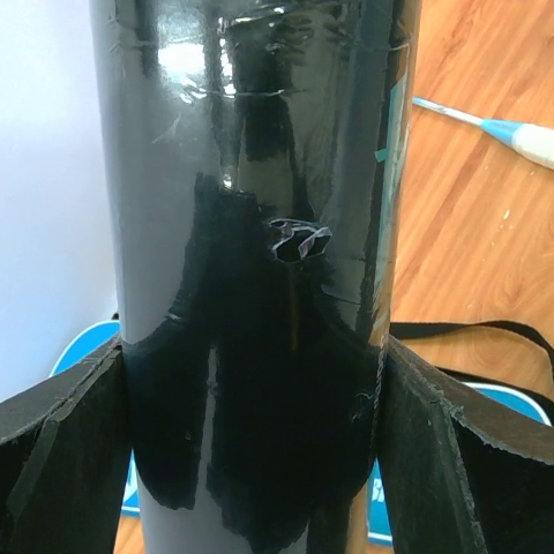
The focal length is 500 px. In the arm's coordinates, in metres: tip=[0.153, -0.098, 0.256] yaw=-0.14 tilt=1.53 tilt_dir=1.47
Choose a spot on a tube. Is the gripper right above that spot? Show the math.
Tube: pixel (254, 231)
Where the gripper would land: (537, 491)
Gap right in the image ~ 0.043 m, ignoring height (the point only appears left of the landing spot because of the viewpoint)
Gap up in the image ~ -0.014 m, ignoring height (the point only appears above the landing spot because of the viewpoint)
Image right, in the arm's axes = (cos(yaw), sin(yaw)) = (cos(-0.14), sin(-0.14)) = (0.990, -0.140)
Image up, in the arm's axes = (-sin(yaw), cos(yaw)) = (0.140, 0.990)
Move = gap right * image right + gap up * image up = 0.043 * (0.990, -0.140) + (-0.014) * (0.140, 0.990) = (0.041, -0.020) m
Goal = tip + move = (0.153, -0.098) + (0.041, -0.020) = (0.194, -0.118) m
Distance to move = sqrt(0.041**2 + (-0.020)**2) = 0.046 m
Lined up (within 0.02 m)? 0.046 >= 0.02, so no
